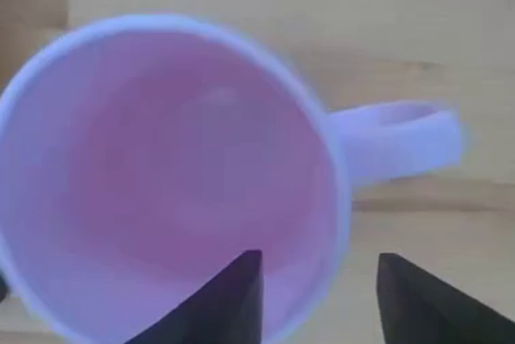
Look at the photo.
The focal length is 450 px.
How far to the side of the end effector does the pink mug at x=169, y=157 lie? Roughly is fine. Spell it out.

five centimetres left

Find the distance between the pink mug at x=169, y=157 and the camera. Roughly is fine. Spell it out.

sixteen centimetres

